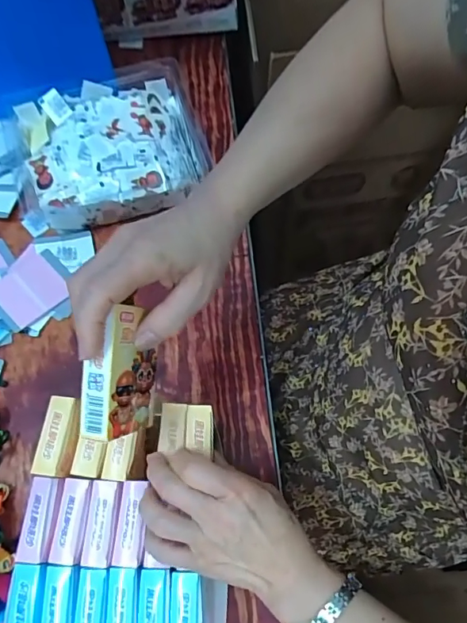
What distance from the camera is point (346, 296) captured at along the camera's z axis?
1.621ft

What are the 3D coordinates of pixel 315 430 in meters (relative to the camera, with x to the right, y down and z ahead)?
(0.091, 0.140, 0.476)

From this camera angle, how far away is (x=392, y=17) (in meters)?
0.341

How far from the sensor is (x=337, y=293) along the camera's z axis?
0.521 metres

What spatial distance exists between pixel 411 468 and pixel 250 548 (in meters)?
0.160

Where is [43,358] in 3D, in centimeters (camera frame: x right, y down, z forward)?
(-20.7, 6.2, 50.0)

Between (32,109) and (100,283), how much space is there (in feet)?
1.298

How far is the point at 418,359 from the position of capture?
25.4 cm

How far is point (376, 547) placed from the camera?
1.386ft

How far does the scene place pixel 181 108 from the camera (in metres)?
0.613

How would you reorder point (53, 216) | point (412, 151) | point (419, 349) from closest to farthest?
point (419, 349)
point (53, 216)
point (412, 151)

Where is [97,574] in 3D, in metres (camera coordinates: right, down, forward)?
(-0.105, 0.206, 0.315)

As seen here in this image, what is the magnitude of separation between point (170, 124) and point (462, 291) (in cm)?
45.4

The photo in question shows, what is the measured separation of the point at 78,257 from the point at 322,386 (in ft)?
1.049

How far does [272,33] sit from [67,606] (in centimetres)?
102.3

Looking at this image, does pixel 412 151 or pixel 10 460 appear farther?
pixel 412 151

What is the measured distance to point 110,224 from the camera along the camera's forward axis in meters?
0.575

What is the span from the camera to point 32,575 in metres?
0.316

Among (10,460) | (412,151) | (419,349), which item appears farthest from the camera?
(412,151)

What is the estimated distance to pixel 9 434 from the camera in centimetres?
45.6

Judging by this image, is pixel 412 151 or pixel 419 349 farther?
pixel 412 151

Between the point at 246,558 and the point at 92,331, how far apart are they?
0.620ft
